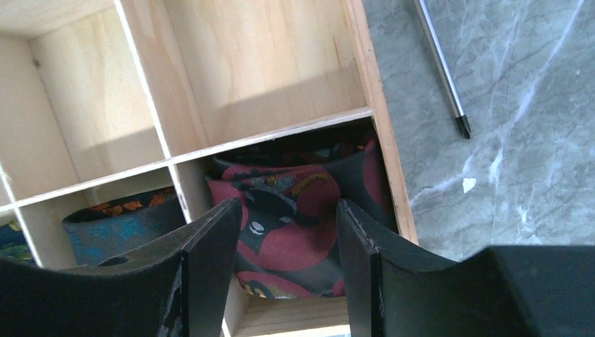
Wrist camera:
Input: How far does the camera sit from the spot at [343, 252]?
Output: Approx. 13.2 cm.
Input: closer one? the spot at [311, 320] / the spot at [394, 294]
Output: The spot at [394, 294].
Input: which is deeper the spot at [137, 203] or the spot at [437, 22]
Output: The spot at [137, 203].
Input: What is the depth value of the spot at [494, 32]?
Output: Approx. 17.1 cm.
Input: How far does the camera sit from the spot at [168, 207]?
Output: Approx. 17.2 cm.
